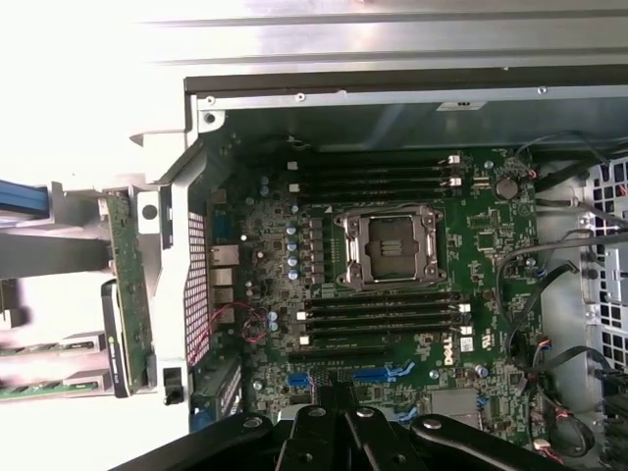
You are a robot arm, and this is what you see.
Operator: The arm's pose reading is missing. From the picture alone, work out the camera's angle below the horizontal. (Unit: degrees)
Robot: 87°
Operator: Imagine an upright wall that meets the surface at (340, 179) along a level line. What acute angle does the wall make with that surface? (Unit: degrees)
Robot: 88°
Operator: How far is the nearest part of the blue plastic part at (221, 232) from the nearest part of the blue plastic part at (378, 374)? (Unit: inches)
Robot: 7in
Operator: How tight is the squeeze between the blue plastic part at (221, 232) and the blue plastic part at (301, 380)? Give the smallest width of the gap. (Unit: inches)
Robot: 5in
